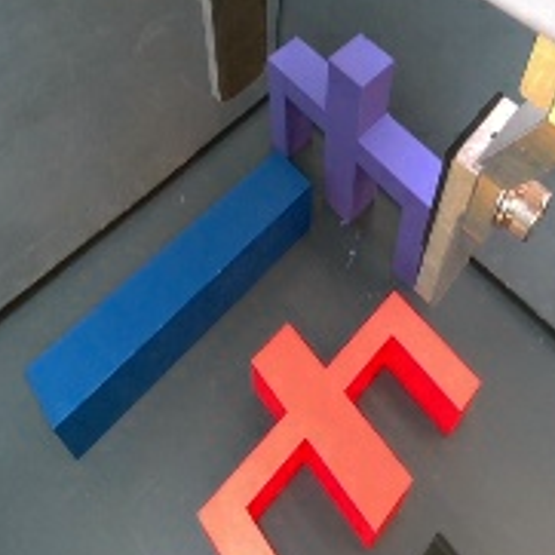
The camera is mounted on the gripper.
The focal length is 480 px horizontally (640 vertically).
<question>Please tell me whether the spot at <68, 164> or the spot at <397, 513> is farther from the camera. Answer in a sentence.</question>
<answer>The spot at <68, 164> is further.</answer>
<question>Estimate the camera's range to the spot at <145, 354>. Measure in cm. Tell me briefly.</question>
<answer>About 29.5 cm from the camera.</answer>
<question>What's the range from the camera to the spot at <384, 142>? Measure in cm. Answer in a sentence.</question>
<answer>I'd estimate 31.4 cm.</answer>
<question>Could you estimate how far the spot at <136, 81> is from the camera? Measure in cm. Tell me briefly.</question>
<answer>Depth: 37.2 cm.</answer>
<question>Give me the range from the camera to the spot at <4, 262>. Measure in cm. Tell me briefly.</question>
<answer>33.4 cm from the camera.</answer>
<question>I'm checking: the spot at <56, 191> further than 80 cm from the camera?</question>
<answer>no</answer>
